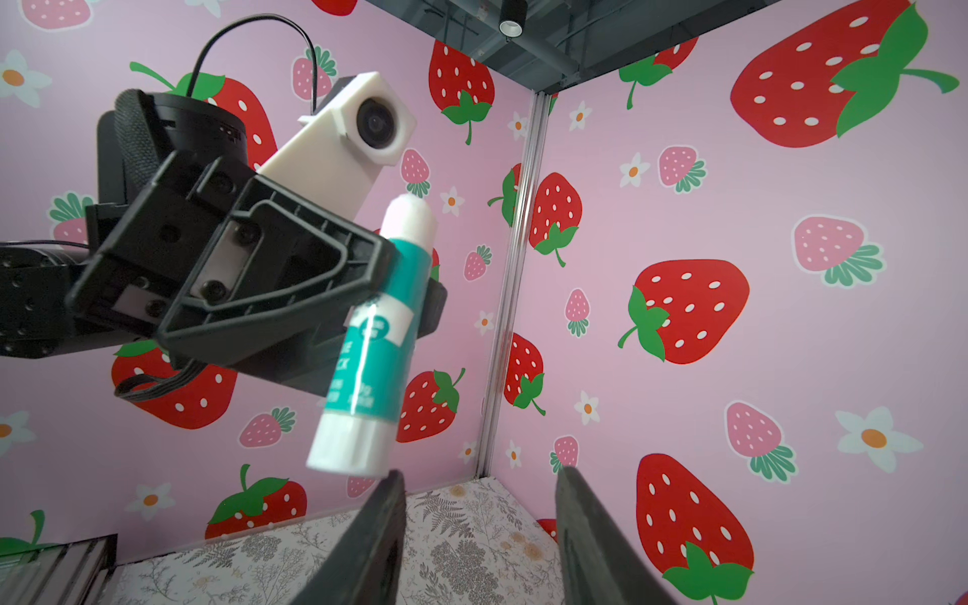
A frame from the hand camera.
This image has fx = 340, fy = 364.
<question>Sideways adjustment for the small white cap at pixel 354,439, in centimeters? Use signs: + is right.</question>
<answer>-3.3</answer>
